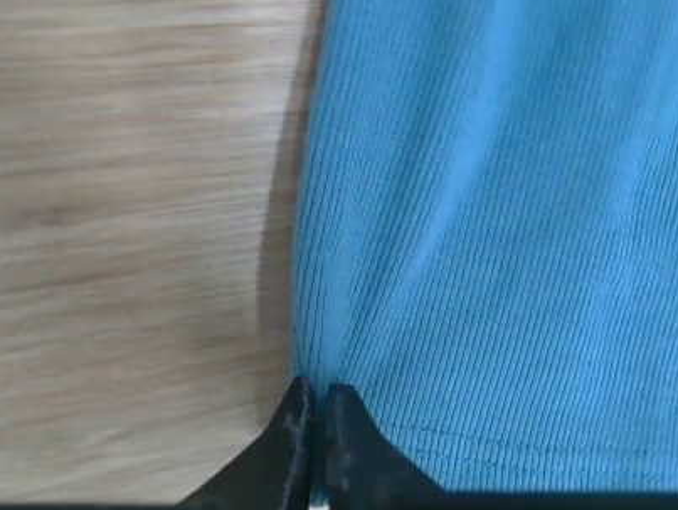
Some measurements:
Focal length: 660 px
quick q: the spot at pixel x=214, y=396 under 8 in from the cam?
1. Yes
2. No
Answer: 1.
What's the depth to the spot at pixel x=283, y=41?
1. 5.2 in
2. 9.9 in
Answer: 1.
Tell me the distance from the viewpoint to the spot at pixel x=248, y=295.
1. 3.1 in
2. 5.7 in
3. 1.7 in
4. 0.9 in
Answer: 2.
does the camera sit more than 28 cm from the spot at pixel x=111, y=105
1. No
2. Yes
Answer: 1.
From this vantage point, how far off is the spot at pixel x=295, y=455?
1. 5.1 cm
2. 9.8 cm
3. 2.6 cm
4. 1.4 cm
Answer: 2.
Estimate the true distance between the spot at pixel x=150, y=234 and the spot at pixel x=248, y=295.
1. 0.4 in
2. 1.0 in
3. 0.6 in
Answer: 2.
